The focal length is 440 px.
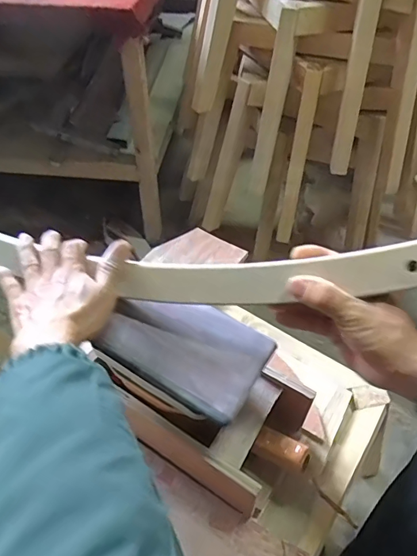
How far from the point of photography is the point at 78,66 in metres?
1.417

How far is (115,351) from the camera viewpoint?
0.464 m

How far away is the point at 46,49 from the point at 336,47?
36.09 inches

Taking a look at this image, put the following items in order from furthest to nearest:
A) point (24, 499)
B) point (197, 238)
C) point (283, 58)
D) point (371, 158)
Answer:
point (371, 158) → point (283, 58) → point (197, 238) → point (24, 499)

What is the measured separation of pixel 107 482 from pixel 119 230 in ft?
3.927

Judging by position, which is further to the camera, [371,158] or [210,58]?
[371,158]

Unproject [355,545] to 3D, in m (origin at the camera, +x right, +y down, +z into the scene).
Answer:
(0.221, 0.402, 0.654)

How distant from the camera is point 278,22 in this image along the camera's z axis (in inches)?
34.78

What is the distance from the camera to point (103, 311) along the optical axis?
432mm

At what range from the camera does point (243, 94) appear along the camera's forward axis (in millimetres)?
978

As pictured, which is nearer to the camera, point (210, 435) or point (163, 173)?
point (210, 435)

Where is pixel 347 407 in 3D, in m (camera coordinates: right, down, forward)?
(0.201, 0.188, 0.631)

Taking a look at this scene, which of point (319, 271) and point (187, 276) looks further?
point (187, 276)

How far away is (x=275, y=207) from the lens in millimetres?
1169

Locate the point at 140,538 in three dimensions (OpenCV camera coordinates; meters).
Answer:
(-0.036, 0.137, 0.230)

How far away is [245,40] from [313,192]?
0.673m

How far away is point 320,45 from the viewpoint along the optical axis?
0.906 meters

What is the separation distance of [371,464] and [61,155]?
108.0cm

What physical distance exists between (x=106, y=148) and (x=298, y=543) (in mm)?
1019

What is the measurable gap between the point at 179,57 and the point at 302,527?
170.2 cm

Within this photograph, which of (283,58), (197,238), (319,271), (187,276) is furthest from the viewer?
(283,58)

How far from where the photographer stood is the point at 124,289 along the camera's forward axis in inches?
18.55

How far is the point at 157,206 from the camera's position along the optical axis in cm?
126.6
